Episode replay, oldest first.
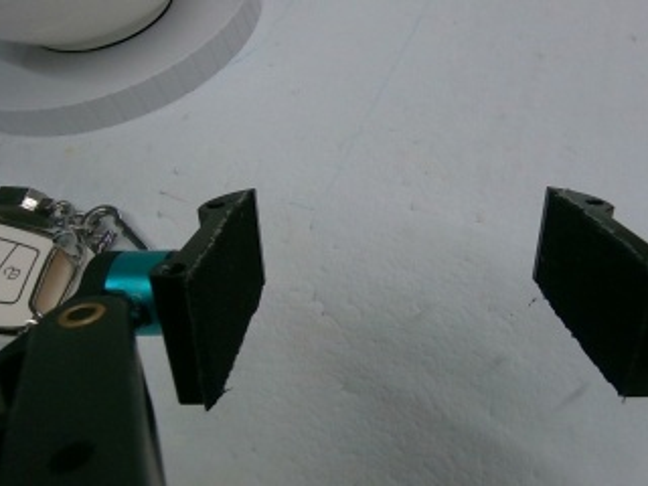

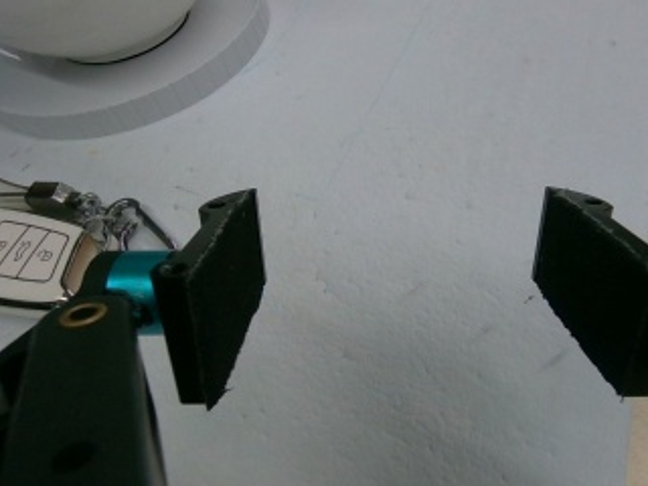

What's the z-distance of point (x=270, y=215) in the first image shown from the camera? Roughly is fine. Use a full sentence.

The z-distance from the camera to point (x=270, y=215) in the first image shown is 0.17 m.

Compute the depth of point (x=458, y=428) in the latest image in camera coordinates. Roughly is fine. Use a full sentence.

The depth of point (x=458, y=428) in the latest image is 0.12 m.

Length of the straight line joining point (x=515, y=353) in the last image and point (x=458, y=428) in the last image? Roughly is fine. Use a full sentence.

distance from point (x=515, y=353) in the last image to point (x=458, y=428) in the last image is roughly 0.03 m

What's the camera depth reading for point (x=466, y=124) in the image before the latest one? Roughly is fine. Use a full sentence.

Relative to the camera, point (x=466, y=124) in the image before the latest one sits at a depth of 0.18 m.

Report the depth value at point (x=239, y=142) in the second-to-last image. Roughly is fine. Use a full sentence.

The depth of point (x=239, y=142) in the second-to-last image is 0.19 m.

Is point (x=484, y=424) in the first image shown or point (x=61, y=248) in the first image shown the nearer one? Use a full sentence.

In the depth comparison of point (x=484, y=424) in the first image shown and point (x=61, y=248) in the first image shown, the closer one is point (x=484, y=424) in the first image shown.

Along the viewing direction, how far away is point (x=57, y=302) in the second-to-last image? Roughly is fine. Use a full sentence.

The camera sees point (x=57, y=302) in the second-to-last image at a depth of 0.15 m.

